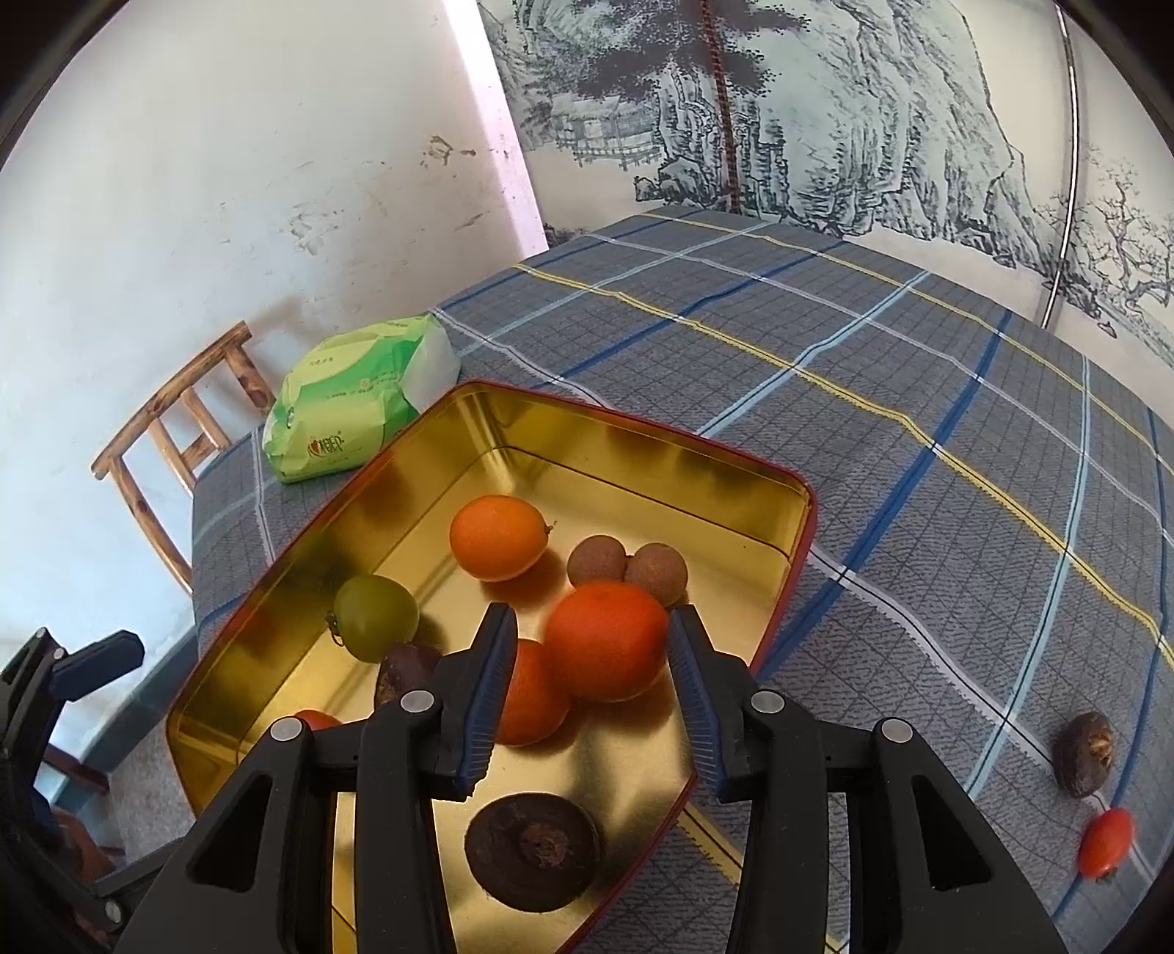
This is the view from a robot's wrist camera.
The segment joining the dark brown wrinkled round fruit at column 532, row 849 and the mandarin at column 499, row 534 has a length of 115 mm.
